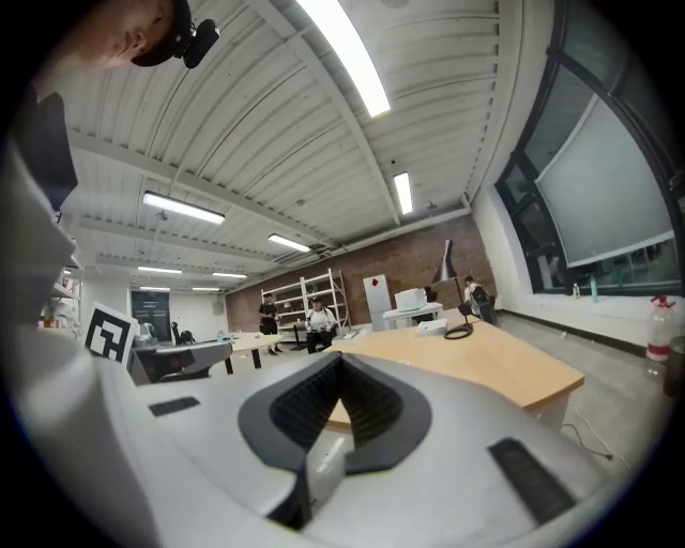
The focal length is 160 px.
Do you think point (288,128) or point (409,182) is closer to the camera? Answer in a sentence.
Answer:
Of point (288,128) and point (409,182), nearest the camera position is point (288,128).
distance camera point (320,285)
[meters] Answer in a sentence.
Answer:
As far as I can tell, point (320,285) is 5.13 m from the camera.
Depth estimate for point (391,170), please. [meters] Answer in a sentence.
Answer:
Point (391,170) sits 2.29 m from the camera.
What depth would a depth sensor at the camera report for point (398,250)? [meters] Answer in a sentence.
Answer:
The estimated depth of point (398,250) from the camera is 4.16 m.
